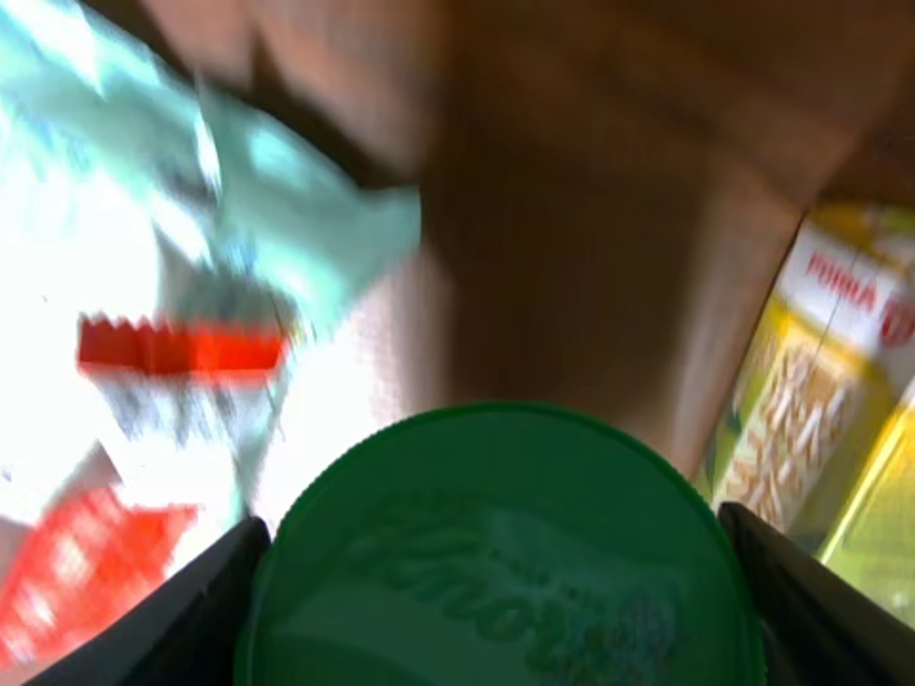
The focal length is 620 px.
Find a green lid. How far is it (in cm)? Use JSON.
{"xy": [498, 553], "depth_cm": 7.5}
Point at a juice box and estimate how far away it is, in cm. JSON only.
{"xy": [910, 418], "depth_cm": 11.1}
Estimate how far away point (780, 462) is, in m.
0.145
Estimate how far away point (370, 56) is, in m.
0.121
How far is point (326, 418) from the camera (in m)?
0.162
